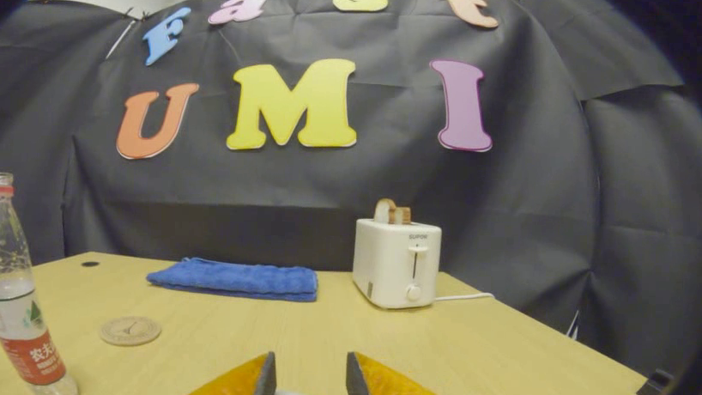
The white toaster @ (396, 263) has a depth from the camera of 494 mm.
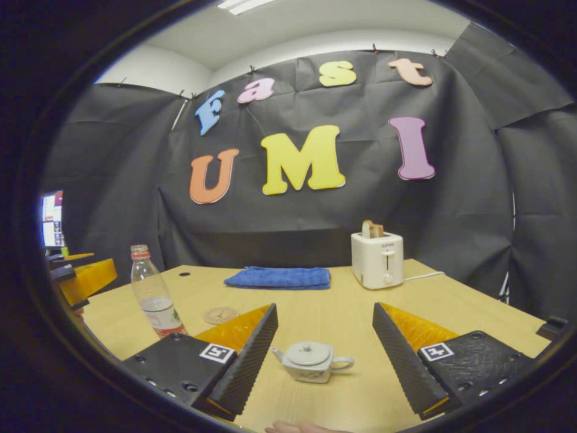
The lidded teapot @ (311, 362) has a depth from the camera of 167 mm.
